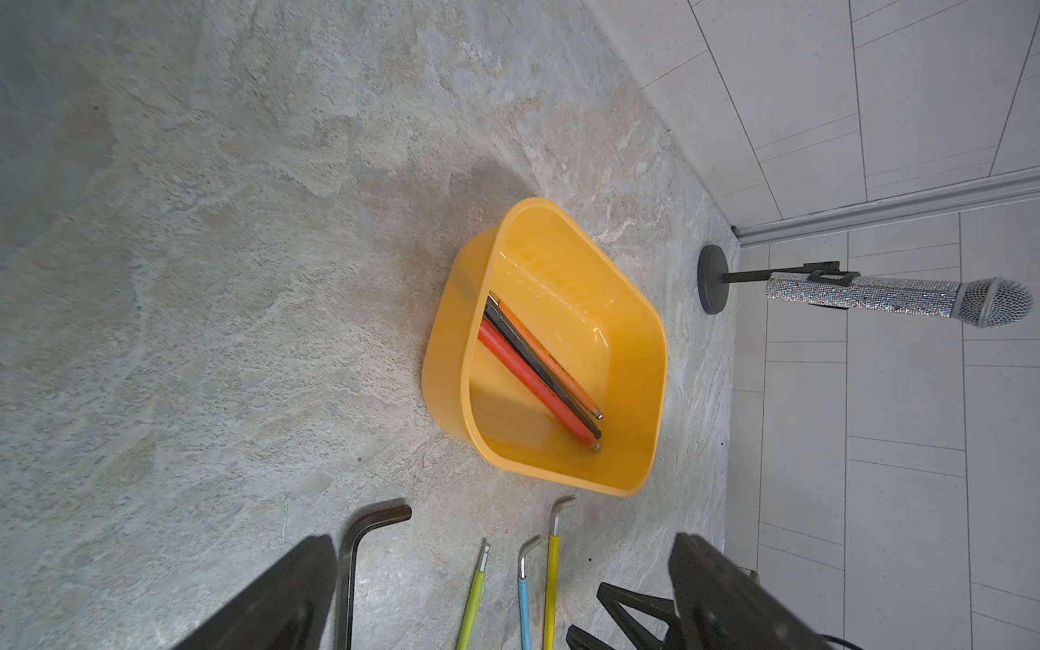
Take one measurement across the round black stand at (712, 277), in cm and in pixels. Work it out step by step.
True span ~ 10.9 cm
Edge pixels: (711, 245), (714, 313)
Span in pixels = sqrt((714 - 711)**2 + (313 - 245)**2) = 68 px
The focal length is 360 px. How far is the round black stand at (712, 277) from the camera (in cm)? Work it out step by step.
Distance = focal length * true span / span in pixels = 360 * 10.9 / 68 = 57.7 cm
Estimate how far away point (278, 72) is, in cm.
18.6
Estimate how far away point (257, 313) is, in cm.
17.9
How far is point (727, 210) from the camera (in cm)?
70.3
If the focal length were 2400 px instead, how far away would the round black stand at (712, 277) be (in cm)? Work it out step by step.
Distance = focal length * true span / span in pixels = 2400 * 10.9 / 68 = 384.7 cm
